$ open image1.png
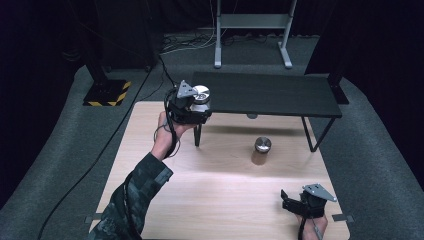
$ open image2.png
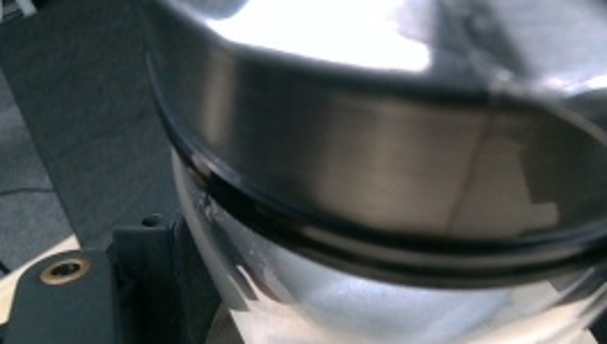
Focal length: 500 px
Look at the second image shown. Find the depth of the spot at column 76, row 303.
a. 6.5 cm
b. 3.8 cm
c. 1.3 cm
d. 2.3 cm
a. 6.5 cm
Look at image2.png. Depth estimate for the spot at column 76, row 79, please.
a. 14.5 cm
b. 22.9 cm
b. 22.9 cm
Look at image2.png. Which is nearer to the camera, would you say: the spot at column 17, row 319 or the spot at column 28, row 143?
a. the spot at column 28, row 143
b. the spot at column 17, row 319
b. the spot at column 17, row 319
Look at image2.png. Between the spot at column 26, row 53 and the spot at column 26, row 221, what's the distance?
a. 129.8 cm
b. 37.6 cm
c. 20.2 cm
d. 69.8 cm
a. 129.8 cm
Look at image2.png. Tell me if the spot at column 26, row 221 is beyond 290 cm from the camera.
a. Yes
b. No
b. No
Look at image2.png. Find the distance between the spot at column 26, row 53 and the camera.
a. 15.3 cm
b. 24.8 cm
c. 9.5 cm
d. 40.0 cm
b. 24.8 cm
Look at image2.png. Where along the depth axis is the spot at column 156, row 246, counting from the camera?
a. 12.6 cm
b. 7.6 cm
b. 7.6 cm
